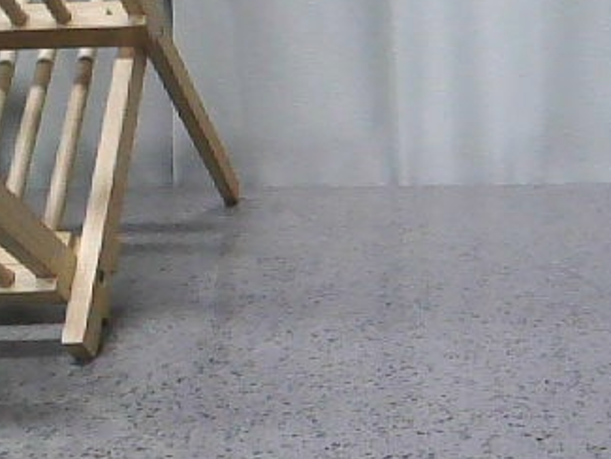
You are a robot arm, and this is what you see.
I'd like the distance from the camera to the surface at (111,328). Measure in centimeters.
47 centimeters
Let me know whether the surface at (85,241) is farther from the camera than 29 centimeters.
Yep
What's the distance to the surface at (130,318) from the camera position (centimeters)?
48 centimeters
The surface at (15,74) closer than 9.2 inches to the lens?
Nope
